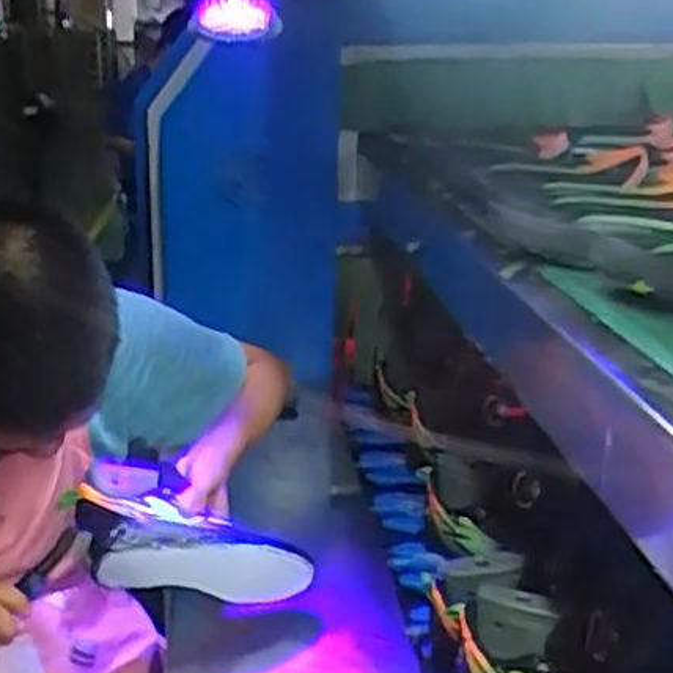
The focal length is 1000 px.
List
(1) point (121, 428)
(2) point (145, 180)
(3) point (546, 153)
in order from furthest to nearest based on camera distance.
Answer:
(2) point (145, 180) > (3) point (546, 153) > (1) point (121, 428)

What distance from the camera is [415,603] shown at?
1.14 metres

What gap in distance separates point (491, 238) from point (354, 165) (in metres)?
0.68

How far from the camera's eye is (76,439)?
1032 millimetres

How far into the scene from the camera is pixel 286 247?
1790 millimetres

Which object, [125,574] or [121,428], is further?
[121,428]

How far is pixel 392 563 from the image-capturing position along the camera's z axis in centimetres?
123.4

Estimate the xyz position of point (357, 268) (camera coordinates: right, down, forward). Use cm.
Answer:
(3.5, -11.7, 173.8)

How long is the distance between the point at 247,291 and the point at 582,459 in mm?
1244

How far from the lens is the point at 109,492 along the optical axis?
0.96 metres

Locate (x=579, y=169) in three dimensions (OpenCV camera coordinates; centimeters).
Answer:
(33.1, -22.9, 140.9)

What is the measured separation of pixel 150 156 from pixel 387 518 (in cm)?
77.4

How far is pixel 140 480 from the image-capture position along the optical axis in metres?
0.99

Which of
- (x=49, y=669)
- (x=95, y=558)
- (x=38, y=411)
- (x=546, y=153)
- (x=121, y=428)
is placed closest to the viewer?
(x=38, y=411)

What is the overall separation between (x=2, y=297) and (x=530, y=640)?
0.54 m

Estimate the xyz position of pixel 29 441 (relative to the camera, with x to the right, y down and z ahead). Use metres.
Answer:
(-0.247, 0.084, 0.787)

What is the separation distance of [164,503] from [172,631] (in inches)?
14.12

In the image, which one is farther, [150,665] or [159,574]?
[150,665]

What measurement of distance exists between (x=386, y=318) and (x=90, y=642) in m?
0.83

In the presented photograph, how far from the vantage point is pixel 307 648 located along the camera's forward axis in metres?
0.98

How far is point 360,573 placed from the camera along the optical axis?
3.996 ft

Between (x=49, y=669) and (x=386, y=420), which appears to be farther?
(x=386, y=420)

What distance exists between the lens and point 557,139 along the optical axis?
1.44m
